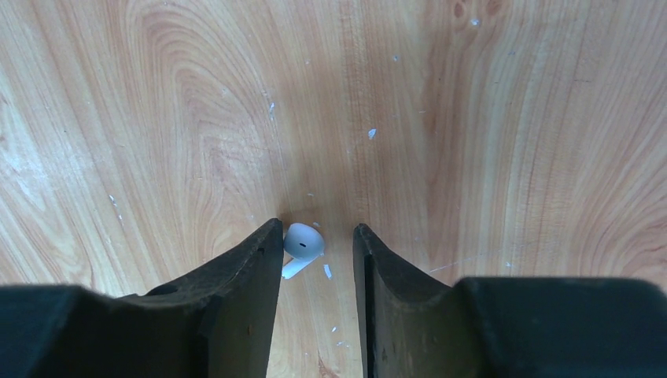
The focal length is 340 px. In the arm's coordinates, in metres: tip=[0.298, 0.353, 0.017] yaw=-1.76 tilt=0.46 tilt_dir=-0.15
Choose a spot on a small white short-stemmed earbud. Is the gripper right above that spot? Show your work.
Small white short-stemmed earbud: at (304, 242)
Where the gripper would land: (317, 225)
Gap right in the image ≈ -0.006 m
Gap up in the image ≈ -0.008 m
Image right, in the arm's axes = (cos(yaw), sin(yaw)) = (cos(-1.76), sin(-1.76)) = (-0.188, -0.982)
Image up, in the arm's axes = (-sin(yaw), cos(yaw)) = (0.982, -0.188)
Move = gap right * image right + gap up * image up = -0.006 * (-0.188, -0.982) + (-0.008) * (0.982, -0.188) = (-0.007, 0.007) m
New position = tip + move = (0.298, 0.353) + (-0.007, 0.007) = (0.291, 0.360) m
Length of the move = sqrt((-0.007)^2 + 0.007^2) = 0.010 m
Lined up (within 0.02 m)? 0.010 < 0.02, so yes
